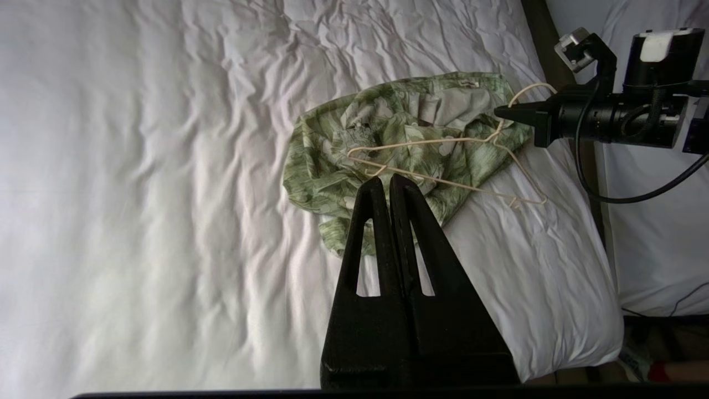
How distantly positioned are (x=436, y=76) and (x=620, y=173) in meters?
0.93

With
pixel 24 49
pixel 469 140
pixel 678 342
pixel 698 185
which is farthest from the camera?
pixel 678 342

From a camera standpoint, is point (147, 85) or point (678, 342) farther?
point (678, 342)

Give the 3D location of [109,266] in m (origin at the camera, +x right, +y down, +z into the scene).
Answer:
(-0.307, 0.079, 0.447)

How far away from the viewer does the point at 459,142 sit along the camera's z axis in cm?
68.1

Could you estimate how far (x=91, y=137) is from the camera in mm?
485

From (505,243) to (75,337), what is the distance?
693 millimetres

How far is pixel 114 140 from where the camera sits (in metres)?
0.49

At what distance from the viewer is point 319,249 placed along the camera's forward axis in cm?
56.0

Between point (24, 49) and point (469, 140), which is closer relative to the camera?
point (24, 49)

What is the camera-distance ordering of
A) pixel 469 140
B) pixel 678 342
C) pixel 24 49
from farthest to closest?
pixel 678 342 → pixel 469 140 → pixel 24 49

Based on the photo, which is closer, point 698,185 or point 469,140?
point 469,140

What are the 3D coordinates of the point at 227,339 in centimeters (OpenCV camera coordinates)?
(-16.7, 18.1, 47.4)

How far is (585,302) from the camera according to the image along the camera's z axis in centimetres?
72.7

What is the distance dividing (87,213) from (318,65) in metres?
0.44

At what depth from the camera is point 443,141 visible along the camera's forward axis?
25.61 inches

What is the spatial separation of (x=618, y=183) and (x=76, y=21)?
155.5 centimetres

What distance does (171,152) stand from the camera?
0.52m

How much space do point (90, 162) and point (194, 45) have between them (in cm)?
25.1

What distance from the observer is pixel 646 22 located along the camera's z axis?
1.20 m

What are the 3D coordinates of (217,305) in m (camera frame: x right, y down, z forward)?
(-0.184, 0.137, 0.483)

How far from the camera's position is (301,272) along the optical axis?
54.1 centimetres

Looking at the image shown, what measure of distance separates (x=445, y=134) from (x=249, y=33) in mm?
400
